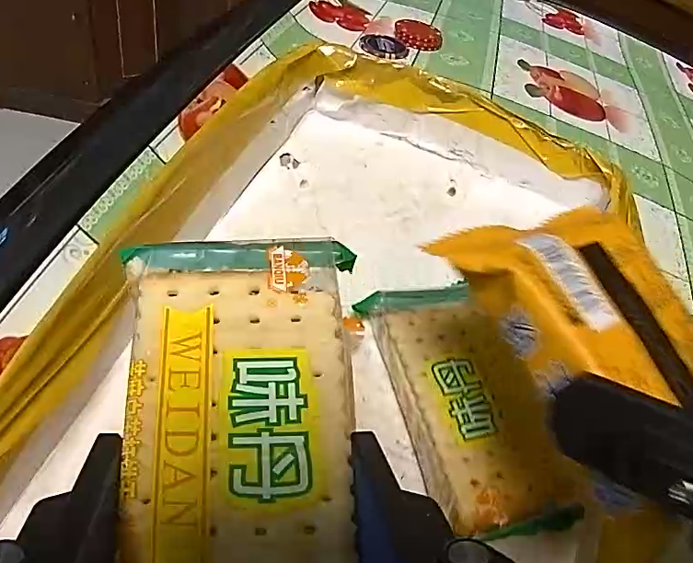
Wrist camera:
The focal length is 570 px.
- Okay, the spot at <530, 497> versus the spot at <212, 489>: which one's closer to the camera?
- The spot at <212, 489>
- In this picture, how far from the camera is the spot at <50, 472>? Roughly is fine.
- 6 inches
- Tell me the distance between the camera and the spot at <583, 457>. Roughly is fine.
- 4 inches
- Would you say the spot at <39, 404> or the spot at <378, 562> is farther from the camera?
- The spot at <39, 404>
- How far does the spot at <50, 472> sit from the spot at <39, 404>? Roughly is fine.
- 1 inch
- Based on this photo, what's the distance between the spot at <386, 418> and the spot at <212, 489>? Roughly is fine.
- 4 inches
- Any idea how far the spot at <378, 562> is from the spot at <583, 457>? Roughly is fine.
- 2 inches
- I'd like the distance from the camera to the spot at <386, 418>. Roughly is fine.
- 8 inches
